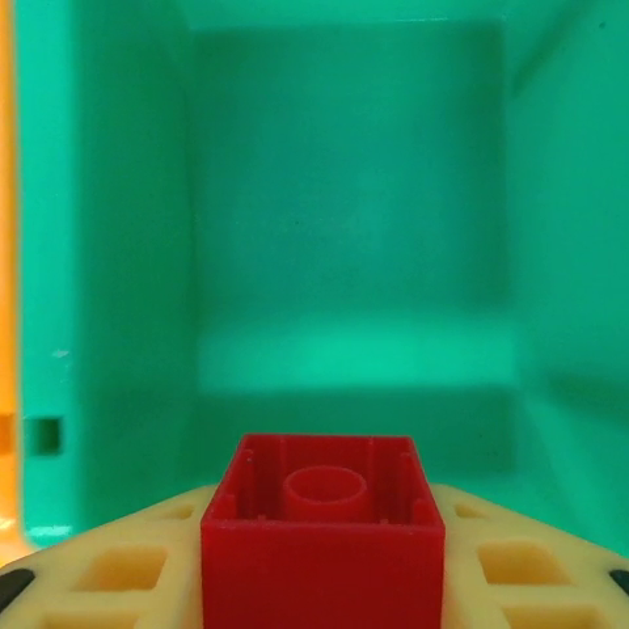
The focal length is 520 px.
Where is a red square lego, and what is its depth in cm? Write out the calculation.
Pixel: (324, 530)
Edge pixels: (202, 532), (444, 532)
Apparent size = 444 - 202 = 242 px
True size: about 3.0 cm
Distance = focal length * true size / apparent size = 520 * 3.0 / 242 = 6.4 cm
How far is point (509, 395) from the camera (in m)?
0.158
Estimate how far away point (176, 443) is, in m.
0.134
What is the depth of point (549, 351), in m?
0.138
